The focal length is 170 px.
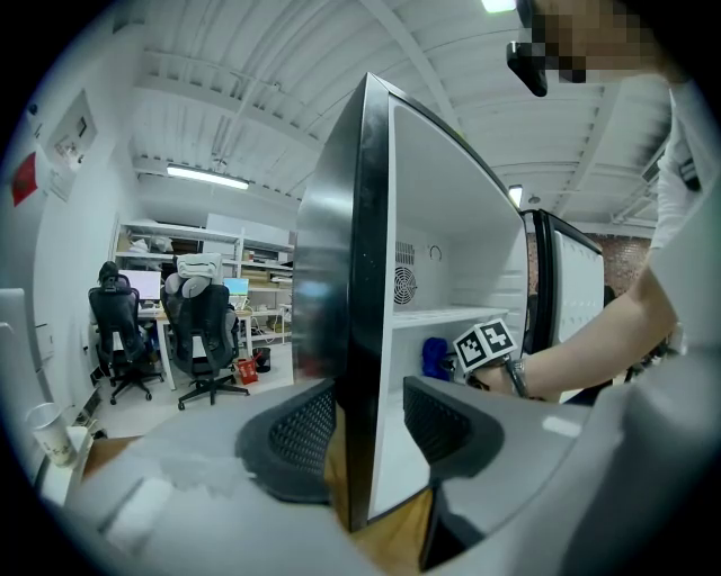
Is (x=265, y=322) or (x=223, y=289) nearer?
(x=223, y=289)

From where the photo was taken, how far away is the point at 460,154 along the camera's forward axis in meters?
0.150

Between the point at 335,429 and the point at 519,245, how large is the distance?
44.3 cm

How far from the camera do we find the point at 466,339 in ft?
0.906

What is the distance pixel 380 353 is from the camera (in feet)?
0.319

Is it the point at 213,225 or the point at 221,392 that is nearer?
the point at 221,392

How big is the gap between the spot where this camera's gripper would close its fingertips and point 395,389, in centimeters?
31.7

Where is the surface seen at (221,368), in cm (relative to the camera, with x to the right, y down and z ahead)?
(-114.8, 60.2, 103.6)

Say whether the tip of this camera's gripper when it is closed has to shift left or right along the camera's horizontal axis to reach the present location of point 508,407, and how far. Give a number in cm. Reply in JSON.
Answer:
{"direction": "right", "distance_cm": 4.9}

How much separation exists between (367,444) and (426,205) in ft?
1.098

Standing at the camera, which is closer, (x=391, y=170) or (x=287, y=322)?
(x=391, y=170)

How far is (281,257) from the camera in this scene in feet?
10.466

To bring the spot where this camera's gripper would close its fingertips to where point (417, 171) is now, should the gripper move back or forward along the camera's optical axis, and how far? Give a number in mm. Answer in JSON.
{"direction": "forward", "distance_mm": 76}

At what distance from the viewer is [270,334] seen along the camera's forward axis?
114.79 inches

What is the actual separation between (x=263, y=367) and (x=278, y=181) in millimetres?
3015

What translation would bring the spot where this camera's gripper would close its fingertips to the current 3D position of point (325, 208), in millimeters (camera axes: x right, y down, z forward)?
(-40, -117, 10)

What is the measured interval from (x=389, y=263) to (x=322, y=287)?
49 mm

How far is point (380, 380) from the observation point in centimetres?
9.9

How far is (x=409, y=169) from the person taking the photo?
18.2 centimetres

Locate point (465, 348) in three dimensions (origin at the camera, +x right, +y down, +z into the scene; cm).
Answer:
(17.8, 10.0, 27.3)

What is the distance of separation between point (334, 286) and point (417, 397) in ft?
0.259

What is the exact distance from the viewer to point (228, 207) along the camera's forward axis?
2645 mm

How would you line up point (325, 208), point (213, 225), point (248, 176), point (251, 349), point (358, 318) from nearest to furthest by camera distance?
1. point (358, 318)
2. point (325, 208)
3. point (251, 349)
4. point (248, 176)
5. point (213, 225)

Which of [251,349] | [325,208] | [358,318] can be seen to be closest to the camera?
[358,318]

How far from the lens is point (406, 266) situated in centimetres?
37.6

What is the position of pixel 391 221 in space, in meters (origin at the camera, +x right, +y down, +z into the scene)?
(0.015, -0.042, 0.095)

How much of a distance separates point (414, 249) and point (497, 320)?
0.776 feet
